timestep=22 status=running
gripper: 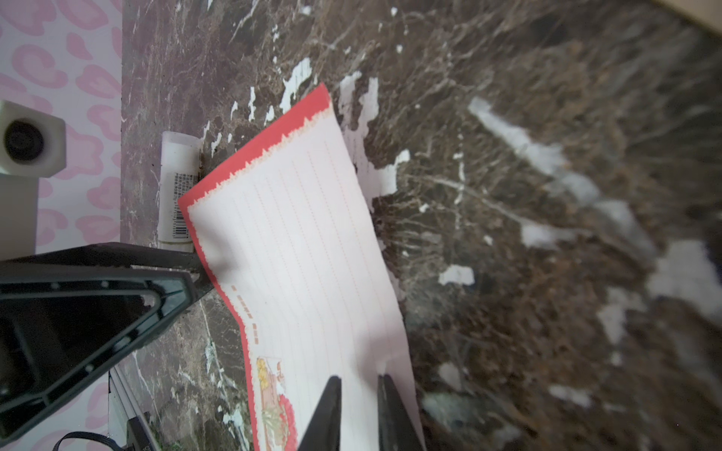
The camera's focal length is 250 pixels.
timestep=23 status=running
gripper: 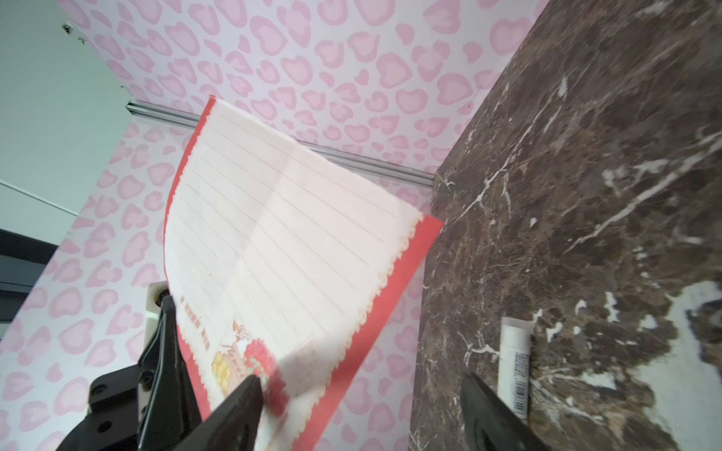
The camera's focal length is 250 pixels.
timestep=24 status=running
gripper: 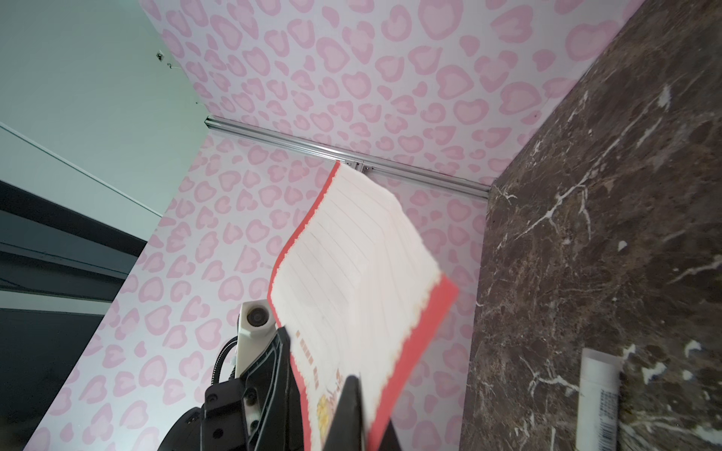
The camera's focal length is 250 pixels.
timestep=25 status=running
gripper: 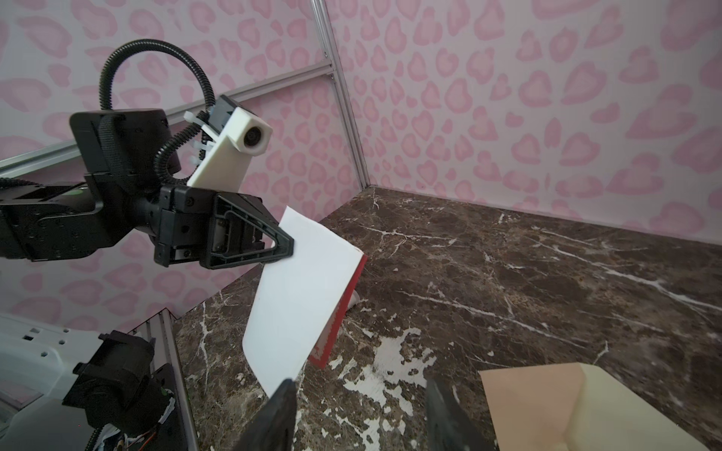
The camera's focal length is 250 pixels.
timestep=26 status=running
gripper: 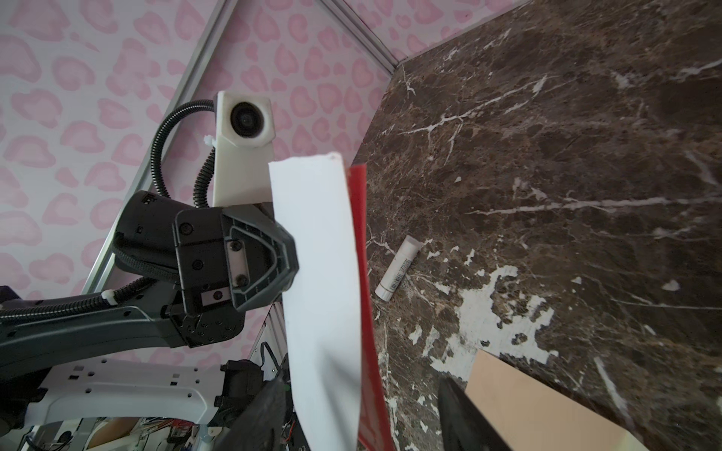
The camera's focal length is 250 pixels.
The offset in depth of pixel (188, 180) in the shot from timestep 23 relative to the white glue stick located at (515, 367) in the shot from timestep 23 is -8.0 cm.
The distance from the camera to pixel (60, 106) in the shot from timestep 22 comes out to 43.4 cm.
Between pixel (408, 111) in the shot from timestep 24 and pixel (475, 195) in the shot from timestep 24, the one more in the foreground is pixel (408, 111) in the shot from timestep 24.
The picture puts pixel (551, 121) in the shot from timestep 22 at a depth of 6.7 cm.
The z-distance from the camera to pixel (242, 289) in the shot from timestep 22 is 15.2 cm.
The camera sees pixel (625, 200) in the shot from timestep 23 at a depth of 19.0 cm.
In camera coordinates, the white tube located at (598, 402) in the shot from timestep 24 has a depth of 21.8 cm.
